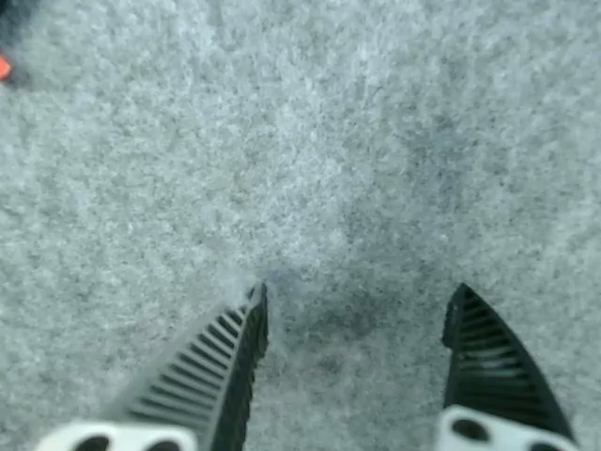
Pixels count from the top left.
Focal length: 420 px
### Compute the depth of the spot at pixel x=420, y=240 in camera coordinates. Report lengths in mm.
137 millimeters

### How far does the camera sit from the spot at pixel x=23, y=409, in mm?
143 millimeters

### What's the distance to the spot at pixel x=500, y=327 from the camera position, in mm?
106 millimeters

